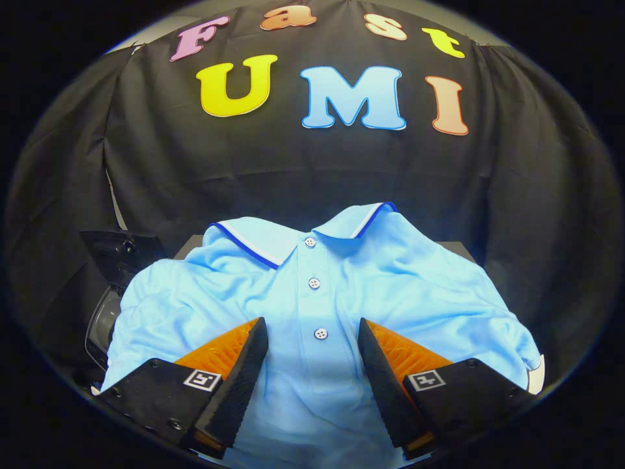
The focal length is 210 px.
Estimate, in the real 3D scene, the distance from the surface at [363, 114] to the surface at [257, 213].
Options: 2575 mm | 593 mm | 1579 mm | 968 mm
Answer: 593 mm
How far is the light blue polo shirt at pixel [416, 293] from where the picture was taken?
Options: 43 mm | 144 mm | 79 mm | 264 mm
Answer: 144 mm
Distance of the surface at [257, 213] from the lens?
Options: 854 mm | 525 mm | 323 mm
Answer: 854 mm
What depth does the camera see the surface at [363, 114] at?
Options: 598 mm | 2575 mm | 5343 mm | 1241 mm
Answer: 598 mm
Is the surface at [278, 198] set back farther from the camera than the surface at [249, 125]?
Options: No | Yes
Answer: Yes
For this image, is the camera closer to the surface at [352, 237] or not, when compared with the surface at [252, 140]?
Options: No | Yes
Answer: Yes
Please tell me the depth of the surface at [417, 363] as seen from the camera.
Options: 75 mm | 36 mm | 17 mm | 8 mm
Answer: 75 mm
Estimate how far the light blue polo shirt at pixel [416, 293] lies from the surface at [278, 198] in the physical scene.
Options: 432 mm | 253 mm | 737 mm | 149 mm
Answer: 737 mm
